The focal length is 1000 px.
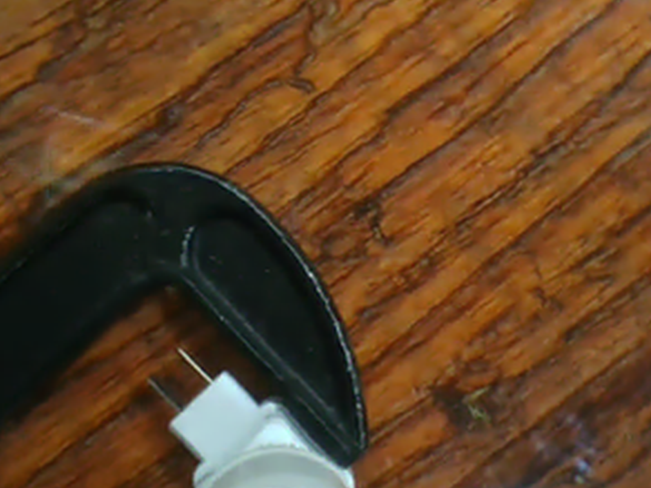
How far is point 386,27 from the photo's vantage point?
37.2cm

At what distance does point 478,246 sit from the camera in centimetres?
37.1

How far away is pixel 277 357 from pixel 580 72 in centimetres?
15.2

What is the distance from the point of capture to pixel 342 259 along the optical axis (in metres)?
0.371

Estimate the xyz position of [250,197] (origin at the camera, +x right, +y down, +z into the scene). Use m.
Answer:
(-0.027, -0.017, 0.363)

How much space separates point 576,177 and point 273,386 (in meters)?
0.135

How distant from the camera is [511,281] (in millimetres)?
371

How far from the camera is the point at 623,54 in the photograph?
37.3 cm

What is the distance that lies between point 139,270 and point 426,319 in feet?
0.349

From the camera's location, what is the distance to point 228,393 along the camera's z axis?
35.3 centimetres

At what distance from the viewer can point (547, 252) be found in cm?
37.1

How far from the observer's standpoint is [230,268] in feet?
1.179

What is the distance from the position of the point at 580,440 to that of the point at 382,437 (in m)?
0.073

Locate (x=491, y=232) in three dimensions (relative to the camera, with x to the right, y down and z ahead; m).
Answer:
(0.061, -0.004, 0.371)

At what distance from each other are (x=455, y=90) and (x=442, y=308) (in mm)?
80

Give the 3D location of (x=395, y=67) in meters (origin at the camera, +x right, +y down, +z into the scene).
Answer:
(0.026, -0.065, 0.372)

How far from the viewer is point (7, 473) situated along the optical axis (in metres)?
0.368

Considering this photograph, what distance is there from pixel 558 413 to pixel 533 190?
82mm
